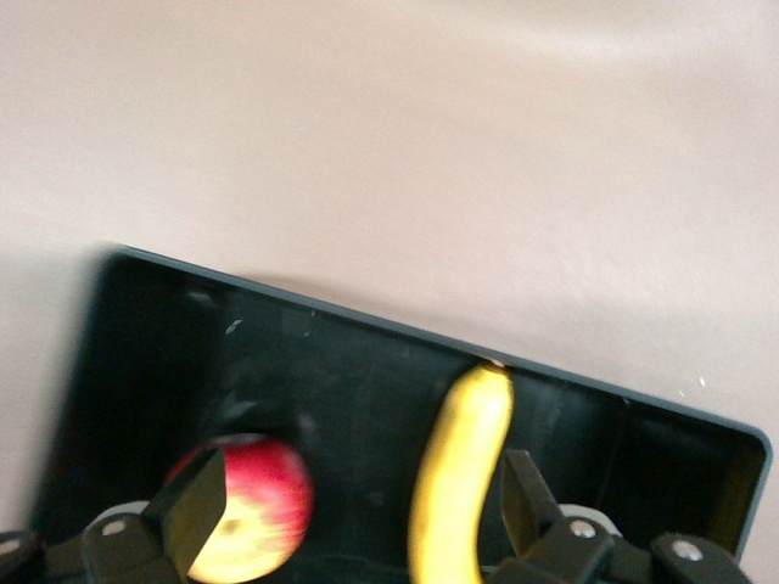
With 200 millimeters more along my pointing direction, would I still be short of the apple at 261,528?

no

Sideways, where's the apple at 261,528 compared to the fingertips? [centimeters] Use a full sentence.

Measured left/right from the fingertips, the apple at 261,528 sits 5.7 centimeters left.

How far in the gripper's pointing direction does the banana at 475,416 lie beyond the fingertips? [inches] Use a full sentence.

In the gripper's forward direction, the gap from the tips to the banana at 475,416 measures 4.5 inches.

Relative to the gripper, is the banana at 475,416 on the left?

no

